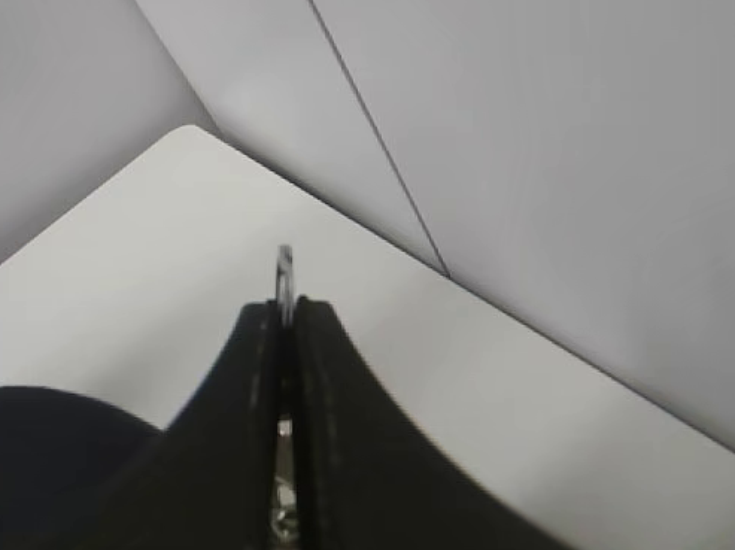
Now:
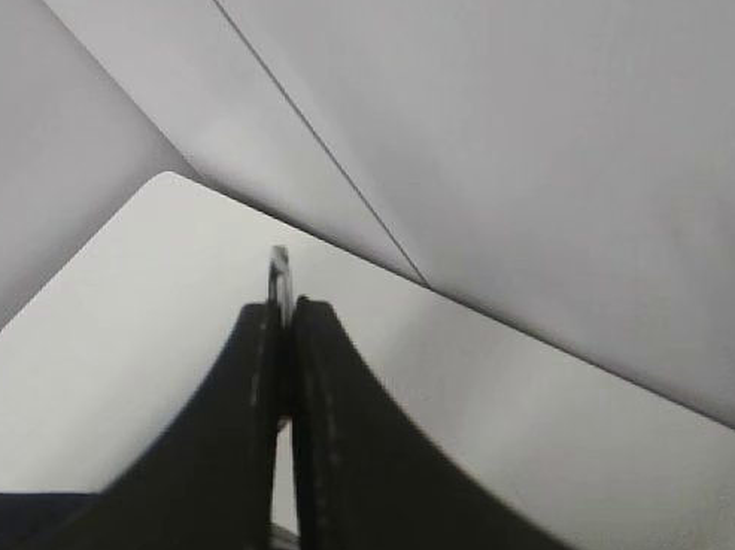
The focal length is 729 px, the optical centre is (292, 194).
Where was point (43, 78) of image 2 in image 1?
[79, 13]
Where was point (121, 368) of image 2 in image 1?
[125, 311]
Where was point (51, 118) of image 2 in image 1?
[81, 55]
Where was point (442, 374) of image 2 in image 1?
[449, 360]
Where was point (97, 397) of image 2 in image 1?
[98, 335]
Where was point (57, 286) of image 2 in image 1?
[66, 223]
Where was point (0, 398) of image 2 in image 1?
[0, 324]
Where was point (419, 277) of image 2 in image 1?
[436, 263]
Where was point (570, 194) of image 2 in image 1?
[622, 199]
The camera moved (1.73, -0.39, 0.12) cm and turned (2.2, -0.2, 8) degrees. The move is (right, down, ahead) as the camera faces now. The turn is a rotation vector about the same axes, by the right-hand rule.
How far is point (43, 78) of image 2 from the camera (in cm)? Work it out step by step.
Match in image 1: (79, 13)
Lens distortion: small
Without the rotation = (79, 13) rotated by (-2.2, 0.2, -8) degrees = (62, 73)
Shift in x = 62 - 43 = 19 px
Pixels from centre = 62 - 292 = -230 px
Depth = (focal length · move right - pixels from centre · move ahead) / shift = (729 · 1.73 - (-230) · 0.12) / 19 = (1261.17 - (-27.6)) / 19 = 1288.77 / 19 = 67.8 cm
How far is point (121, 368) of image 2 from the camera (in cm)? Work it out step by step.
Match in image 1: (125, 311)
Lens distortion: small
Without the rotation = (125, 311) rotated by (-2.2, 0.2, -8) degrees = (146, 362)
Shift in x = 146 - 121 = 25 px
Pixels from centre = 146 - 292 = -146 px
Depth = (focal length · move right - pixels from centre · move ahead) / shift = (729 · 1.73 - (-146) · 0.12) / 25 = (1261.17 - (-17.52)) / 25 = 1278.69 / 25 = 51.1 cm
